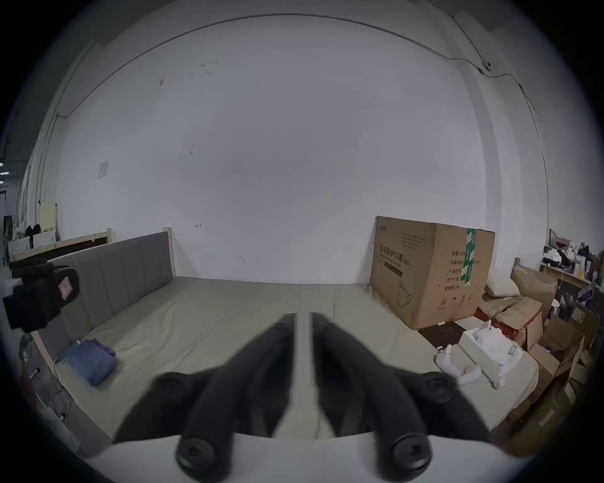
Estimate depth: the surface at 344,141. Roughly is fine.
~107 centimetres
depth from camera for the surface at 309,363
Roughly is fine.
~51 centimetres
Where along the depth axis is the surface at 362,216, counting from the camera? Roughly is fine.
~117 centimetres
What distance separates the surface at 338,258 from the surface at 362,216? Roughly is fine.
~34 centimetres
